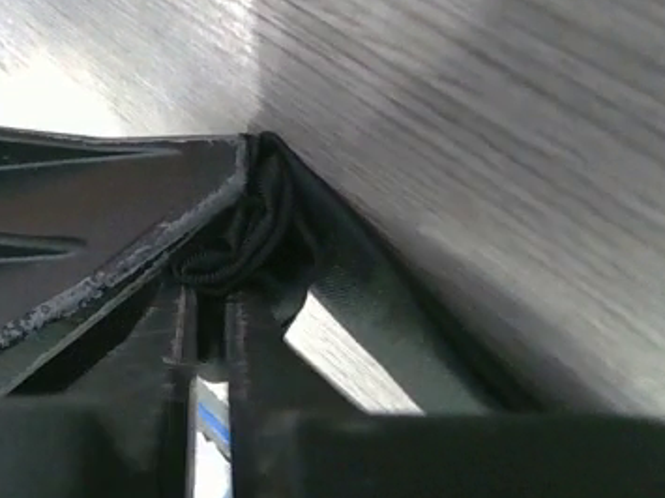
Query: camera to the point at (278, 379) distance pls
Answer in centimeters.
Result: About 9.2 cm
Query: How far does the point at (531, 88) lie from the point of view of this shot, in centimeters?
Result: About 9.0 cm
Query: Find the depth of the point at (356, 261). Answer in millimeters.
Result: About 145 mm
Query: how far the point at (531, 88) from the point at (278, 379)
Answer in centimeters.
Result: About 4.7 cm
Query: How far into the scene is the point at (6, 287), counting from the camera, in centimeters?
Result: About 12.9 cm
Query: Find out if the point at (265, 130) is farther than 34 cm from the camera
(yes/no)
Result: No
